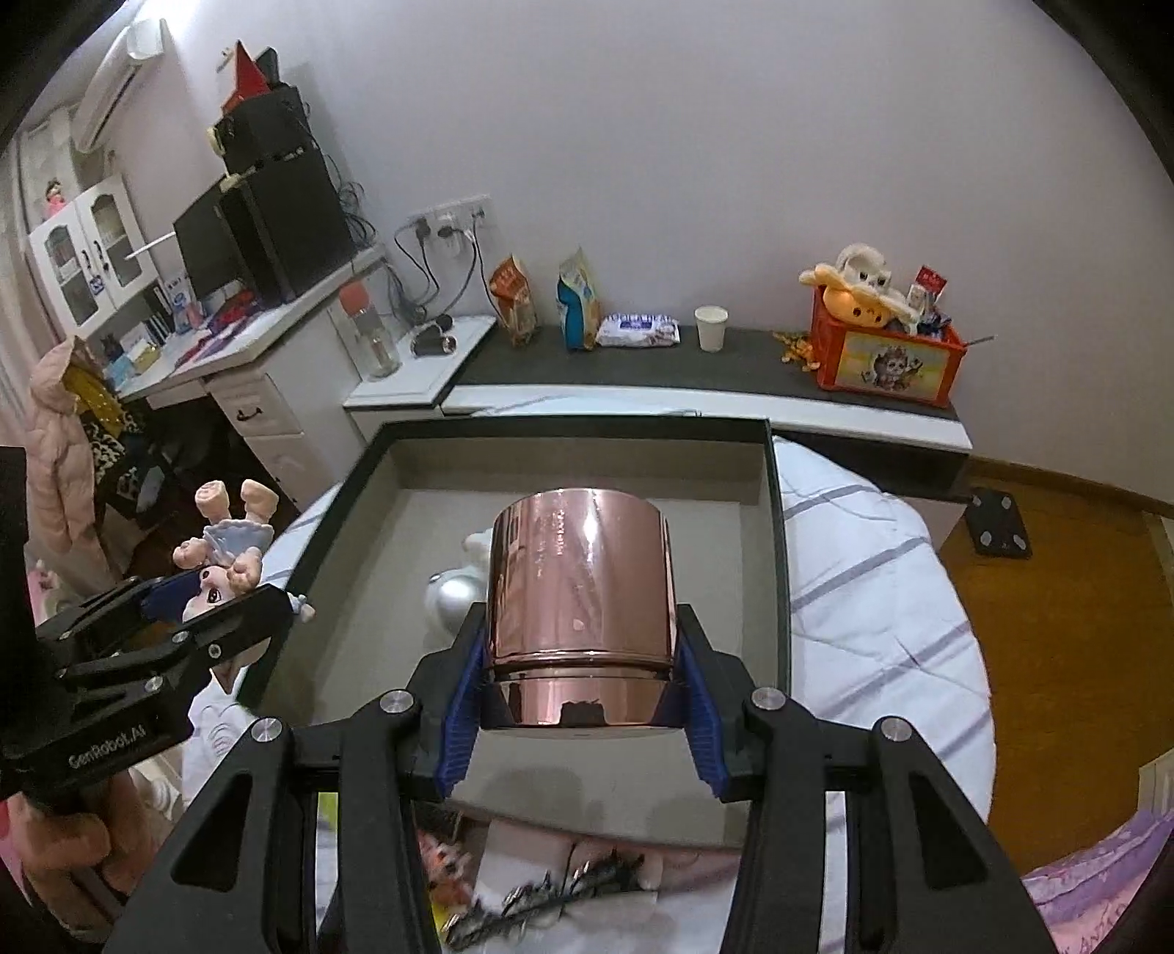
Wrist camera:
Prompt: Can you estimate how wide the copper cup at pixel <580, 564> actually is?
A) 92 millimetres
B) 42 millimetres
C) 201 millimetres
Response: B

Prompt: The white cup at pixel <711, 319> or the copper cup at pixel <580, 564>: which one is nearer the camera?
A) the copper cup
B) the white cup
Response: A

